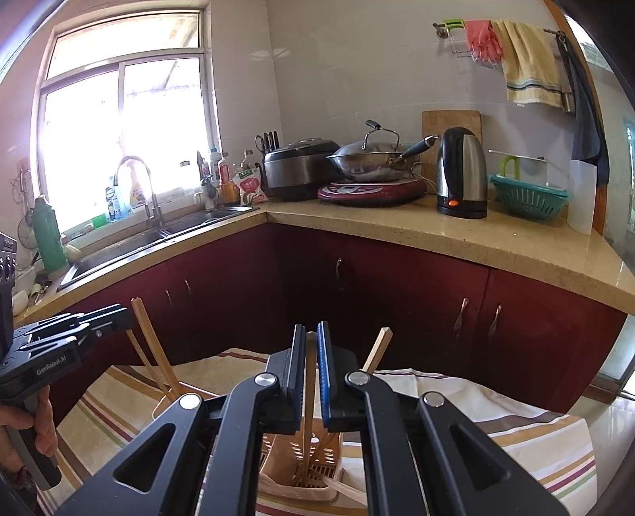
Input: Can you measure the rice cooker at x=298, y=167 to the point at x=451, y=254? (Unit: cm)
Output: 64.6 cm
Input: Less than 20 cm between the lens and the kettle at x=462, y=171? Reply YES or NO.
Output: NO
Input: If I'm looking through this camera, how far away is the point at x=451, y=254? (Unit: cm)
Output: 40.7 cm
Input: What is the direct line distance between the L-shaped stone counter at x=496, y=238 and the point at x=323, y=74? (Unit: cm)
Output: 122.5 cm
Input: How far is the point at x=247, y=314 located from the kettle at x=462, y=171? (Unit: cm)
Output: 82.6 cm
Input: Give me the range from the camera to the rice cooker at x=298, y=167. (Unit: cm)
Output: 84.6 cm
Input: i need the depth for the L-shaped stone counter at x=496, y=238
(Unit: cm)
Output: 36.9 cm
